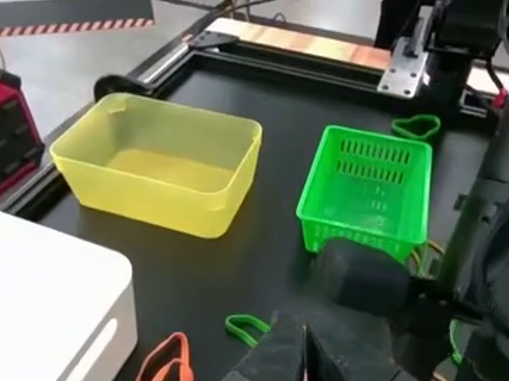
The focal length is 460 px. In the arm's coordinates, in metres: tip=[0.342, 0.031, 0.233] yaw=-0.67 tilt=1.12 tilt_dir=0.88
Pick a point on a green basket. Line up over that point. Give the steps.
Green basket: pixel (366, 191)
Spot straight below the gripper: below the image
Offset right in the image: about 0.112 m
Offset up in the image: about 0.336 m
Image right, in the arm's axes = (cos(yaw), sin(yaw)) = (cos(-0.67), sin(-0.67)) = (0.784, -0.621)
Image up, in the arm's axes = (-sin(yaw), cos(yaw)) = (0.621, 0.784)
Move = offset right * image right + offset up * image up = 0.112 * (0.784, -0.621) + 0.336 * (0.621, 0.784) = (0.296, 0.194) m
Goal = tip + move = (0.342, 0.031) + (0.296, 0.194) = (0.638, 0.225) m
Distance to move = sqrt(0.296^2 + 0.194^2) = 0.354 m
Lined up before the move (within 0.02 m)? 0.354 >= 0.02, so no
